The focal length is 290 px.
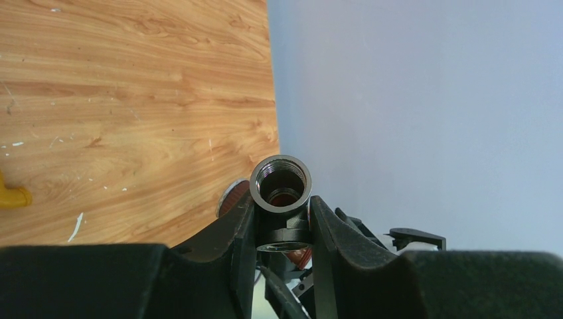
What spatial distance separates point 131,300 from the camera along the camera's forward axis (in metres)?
0.031

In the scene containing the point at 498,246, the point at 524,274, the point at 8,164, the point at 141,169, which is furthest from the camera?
the point at 498,246

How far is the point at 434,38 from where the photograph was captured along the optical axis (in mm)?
681

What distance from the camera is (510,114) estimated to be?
645mm

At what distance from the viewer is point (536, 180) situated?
646mm

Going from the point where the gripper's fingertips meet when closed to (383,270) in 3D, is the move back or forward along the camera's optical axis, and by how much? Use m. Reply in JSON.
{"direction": "back", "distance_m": 0.107}

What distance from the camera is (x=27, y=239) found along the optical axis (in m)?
0.287

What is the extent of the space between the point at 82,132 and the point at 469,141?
0.770 meters

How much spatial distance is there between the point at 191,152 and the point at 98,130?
6.39 inches

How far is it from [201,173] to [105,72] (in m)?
0.223

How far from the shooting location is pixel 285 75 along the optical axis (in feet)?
2.790

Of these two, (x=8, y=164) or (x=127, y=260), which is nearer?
(x=127, y=260)

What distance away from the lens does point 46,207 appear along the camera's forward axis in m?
0.301

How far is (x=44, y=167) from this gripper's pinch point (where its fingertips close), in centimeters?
29.8

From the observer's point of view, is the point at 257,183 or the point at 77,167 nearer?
the point at 257,183

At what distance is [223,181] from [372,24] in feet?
1.795

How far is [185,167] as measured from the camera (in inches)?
19.16

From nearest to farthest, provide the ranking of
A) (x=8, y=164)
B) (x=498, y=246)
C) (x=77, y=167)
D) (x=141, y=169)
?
1. (x=8, y=164)
2. (x=77, y=167)
3. (x=141, y=169)
4. (x=498, y=246)

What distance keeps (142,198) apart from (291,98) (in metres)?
0.556

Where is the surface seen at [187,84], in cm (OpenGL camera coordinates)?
(-17.0, 13.4, -49.0)

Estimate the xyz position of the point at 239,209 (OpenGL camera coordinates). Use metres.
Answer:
(-0.019, -0.019, -0.113)

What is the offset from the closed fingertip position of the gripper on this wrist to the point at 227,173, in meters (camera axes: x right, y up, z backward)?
(-0.121, -0.004, -0.442)

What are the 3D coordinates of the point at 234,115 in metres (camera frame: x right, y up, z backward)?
(-0.112, 0.100, -0.617)

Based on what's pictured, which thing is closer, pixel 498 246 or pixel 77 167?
pixel 77 167

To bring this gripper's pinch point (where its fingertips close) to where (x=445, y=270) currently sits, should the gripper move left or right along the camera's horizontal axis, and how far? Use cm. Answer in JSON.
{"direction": "right", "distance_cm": 1.9}

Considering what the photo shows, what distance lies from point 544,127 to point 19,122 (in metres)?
0.901

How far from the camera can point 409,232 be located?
23.09 inches
